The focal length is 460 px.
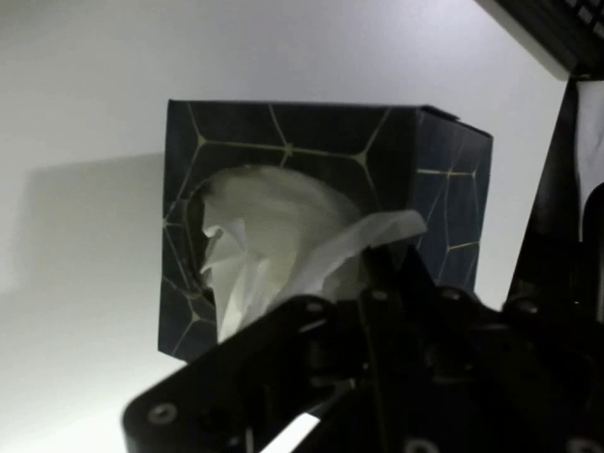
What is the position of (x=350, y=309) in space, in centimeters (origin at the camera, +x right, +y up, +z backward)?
(1.4, -2.3, -13.0)

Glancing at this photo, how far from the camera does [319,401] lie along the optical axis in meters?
0.12

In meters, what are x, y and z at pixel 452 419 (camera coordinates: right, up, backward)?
(0.027, -0.035, -0.083)

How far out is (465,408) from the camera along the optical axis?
88 millimetres

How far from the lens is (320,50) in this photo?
0.29 metres

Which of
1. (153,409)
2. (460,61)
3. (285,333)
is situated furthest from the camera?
(460,61)

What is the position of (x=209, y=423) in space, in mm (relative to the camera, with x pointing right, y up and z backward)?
(-17, -37, -86)

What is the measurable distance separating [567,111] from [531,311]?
748 mm

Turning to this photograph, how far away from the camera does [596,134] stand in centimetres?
75.4

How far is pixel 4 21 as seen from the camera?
0.24m

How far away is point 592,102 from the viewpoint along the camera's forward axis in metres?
0.75

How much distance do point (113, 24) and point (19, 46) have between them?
0.160 feet

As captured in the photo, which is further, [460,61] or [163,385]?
[460,61]

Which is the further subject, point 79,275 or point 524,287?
point 524,287

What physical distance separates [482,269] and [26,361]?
32.2 cm

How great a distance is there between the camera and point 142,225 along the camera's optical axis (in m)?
0.28

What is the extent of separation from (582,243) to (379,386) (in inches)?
22.86

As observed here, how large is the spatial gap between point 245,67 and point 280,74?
23 mm

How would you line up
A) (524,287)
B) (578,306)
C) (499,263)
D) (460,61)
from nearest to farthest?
(460,61), (499,263), (578,306), (524,287)

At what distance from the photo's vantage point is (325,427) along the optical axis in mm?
85

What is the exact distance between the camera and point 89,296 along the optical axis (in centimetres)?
27.1

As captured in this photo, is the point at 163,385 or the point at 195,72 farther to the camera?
the point at 195,72
